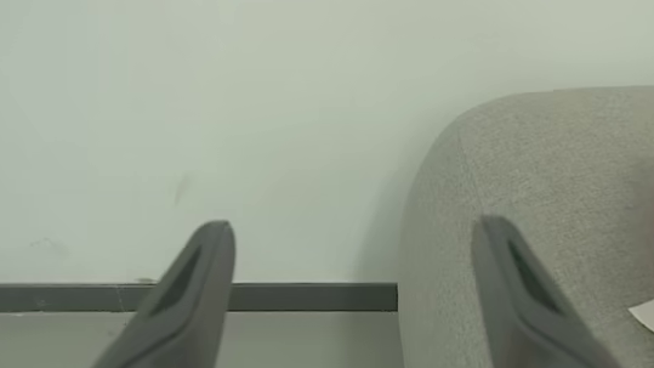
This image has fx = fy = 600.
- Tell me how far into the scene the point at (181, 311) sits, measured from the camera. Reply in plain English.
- Estimated at 82 mm.
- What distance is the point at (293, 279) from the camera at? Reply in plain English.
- The depth is 718 mm.
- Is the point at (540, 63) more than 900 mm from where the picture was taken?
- Nope.
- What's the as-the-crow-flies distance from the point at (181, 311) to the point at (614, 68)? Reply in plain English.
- Somewhere around 567 mm.
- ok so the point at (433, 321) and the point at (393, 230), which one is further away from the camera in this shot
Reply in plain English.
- I think the point at (393, 230).
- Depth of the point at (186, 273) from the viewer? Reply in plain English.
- I'd say 92 mm.
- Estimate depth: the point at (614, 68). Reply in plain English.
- That's 556 mm.
